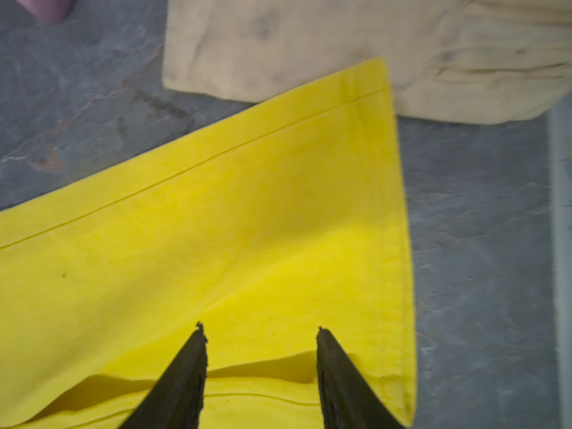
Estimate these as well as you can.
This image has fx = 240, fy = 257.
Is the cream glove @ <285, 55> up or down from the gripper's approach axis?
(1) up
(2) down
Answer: 1
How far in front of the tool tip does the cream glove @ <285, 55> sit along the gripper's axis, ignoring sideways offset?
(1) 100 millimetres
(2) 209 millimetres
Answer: 1
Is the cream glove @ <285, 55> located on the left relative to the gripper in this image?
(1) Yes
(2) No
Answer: 2
